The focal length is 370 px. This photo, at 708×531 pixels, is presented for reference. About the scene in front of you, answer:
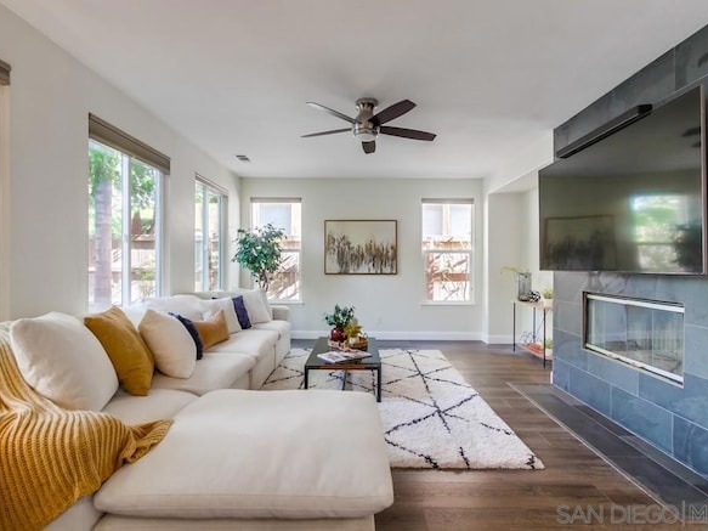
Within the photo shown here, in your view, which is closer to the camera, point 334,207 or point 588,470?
point 588,470

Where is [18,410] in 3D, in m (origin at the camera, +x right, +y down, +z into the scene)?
(-1.21, 0.52, 1.35)

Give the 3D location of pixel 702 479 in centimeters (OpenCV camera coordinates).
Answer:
(189, 116, 202)

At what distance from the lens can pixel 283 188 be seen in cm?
568

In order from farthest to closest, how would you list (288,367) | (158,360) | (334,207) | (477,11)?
(334,207), (288,367), (158,360), (477,11)

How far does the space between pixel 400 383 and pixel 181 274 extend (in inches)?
98.6

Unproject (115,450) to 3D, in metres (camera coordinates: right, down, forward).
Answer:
(-0.85, 0.66, 1.34)

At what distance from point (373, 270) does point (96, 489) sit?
4.62 metres

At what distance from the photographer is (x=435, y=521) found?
1.73 metres

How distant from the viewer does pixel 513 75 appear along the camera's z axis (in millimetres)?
2533

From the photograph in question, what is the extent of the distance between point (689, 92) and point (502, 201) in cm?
354

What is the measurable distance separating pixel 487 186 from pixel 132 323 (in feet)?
15.7

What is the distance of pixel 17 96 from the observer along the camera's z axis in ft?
6.53

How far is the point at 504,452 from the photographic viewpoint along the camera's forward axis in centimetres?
229

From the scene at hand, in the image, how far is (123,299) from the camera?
10.2 feet

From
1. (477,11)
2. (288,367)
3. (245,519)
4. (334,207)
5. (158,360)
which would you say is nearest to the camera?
(245,519)

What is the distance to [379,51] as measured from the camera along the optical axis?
2242 millimetres

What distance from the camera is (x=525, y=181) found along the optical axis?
14.9 feet

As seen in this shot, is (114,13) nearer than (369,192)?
Yes

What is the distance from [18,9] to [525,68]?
2888mm

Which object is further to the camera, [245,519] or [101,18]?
[101,18]

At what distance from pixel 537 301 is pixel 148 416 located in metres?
4.17

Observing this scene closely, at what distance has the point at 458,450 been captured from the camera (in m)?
2.32
